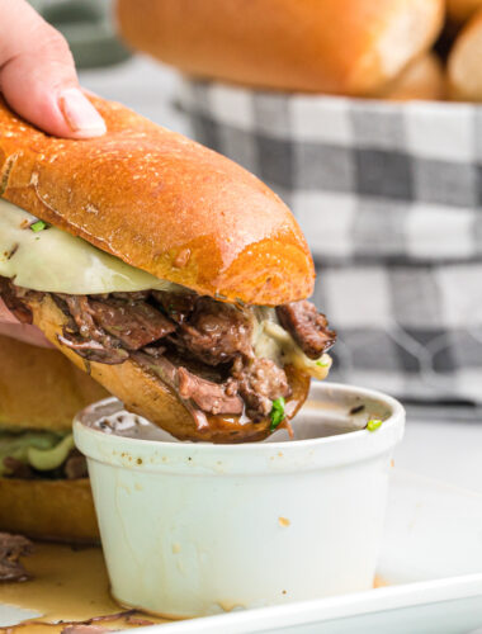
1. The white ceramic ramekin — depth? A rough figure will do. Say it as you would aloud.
Sixteen inches
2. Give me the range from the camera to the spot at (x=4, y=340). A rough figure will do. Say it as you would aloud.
Nineteen inches
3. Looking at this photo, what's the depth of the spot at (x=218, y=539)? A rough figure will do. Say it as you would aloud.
Seventeen inches
